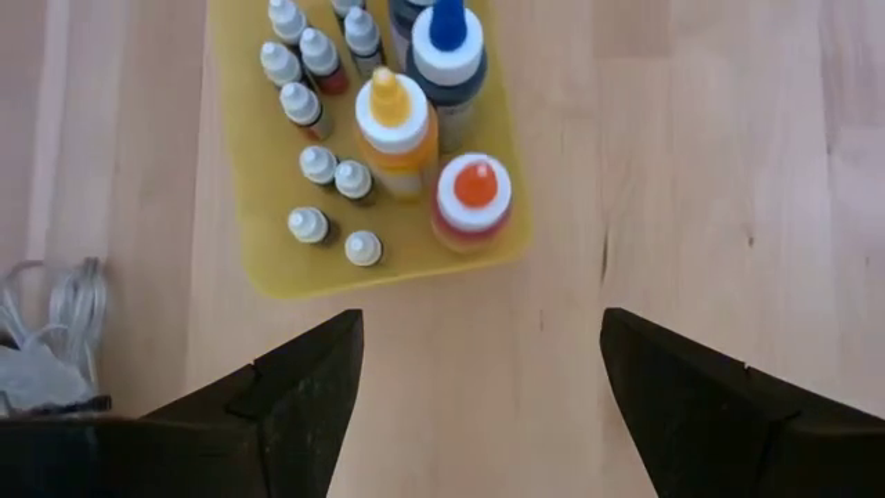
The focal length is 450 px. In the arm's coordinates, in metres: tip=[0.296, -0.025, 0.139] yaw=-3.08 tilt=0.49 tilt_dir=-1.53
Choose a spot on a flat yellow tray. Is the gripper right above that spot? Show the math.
Flat yellow tray: at (263, 206)
Going straight down, the gripper lands at: (462, 323)
Offset right in the picture ≈ -0.115 m
Offset up in the picture ≈ 0.066 m
Picture right, in the arm's axes = (cos(yaw), sin(yaw)) = (cos(-3.08), sin(-3.08)) = (-0.998, -0.062)
Picture up, in the arm's axes = (-sin(yaw), cos(yaw)) = (0.062, -0.998)
Move = offset right · picture right + offset up · picture up = -0.115 · (-0.998, -0.062) + 0.066 · (0.062, -0.998) = (0.119, -0.059) m
Goal = tip + move = (0.296, -0.025) + (0.119, -0.059) = (0.415, -0.084) m
Distance to move = √(0.119² + (-0.059)²) = 0.133 m
Lined up (within 0.02 m)? 0.133 ≥ 0.02, so no
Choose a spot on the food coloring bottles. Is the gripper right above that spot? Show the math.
Food coloring bottles: at (321, 166)
Going straight down, the gripper lands at: (462, 323)
Offset right in the picture ≈ -0.071 m
Offset up in the picture ≈ 0.078 m
Picture right, in the arm's axes = (cos(yaw), sin(yaw)) = (cos(-3.08), sin(-3.08)) = (-0.998, -0.062)
Picture up, in the arm's axes = (-sin(yaw), cos(yaw)) = (0.062, -0.998)
Move = offset right · picture right + offset up · picture up = -0.071 · (-0.998, -0.062) + 0.078 · (0.062, -0.998) = (0.076, -0.073) m
Goal = tip + move = (0.296, -0.025) + (0.076, -0.073) = (0.372, -0.098) m
Distance to move = √(0.076² + (-0.073)²) = 0.105 m
Lined up (within 0.02 m)? 0.105 ≥ 0.02, so no
